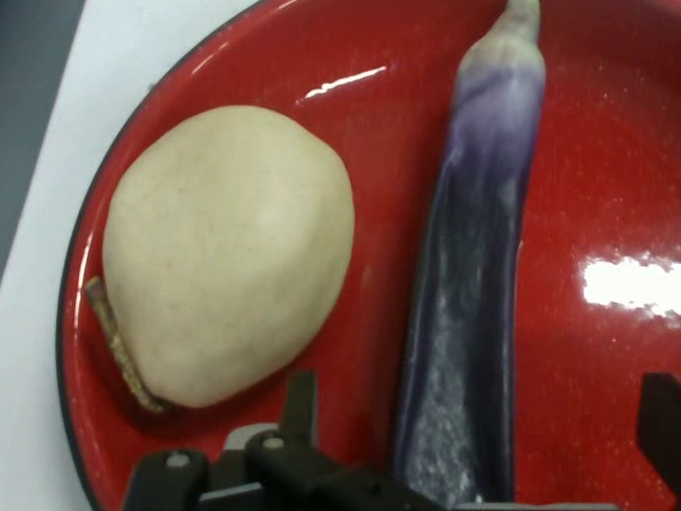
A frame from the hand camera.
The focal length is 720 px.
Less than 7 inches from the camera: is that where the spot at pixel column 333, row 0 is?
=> No.
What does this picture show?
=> A long purple eggplant and a rounded cream-coloured object with a brown stem-like piece beside it lie on a shiny red plate, with parts of a dark gripper in view.
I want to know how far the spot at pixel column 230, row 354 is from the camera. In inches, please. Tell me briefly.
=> The camera is separated from the spot at pixel column 230, row 354 by 8.0 inches.
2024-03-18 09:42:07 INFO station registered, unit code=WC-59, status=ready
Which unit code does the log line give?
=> WC-59
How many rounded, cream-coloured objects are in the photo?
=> There is one rounded, cream-coloured object.
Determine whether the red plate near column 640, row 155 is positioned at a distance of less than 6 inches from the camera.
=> No.
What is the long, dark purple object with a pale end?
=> It is an eggplant.
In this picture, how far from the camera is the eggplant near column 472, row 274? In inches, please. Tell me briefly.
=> From the viewpoint of this photo, the eggplant near column 472, row 274 is 8.3 inches away.
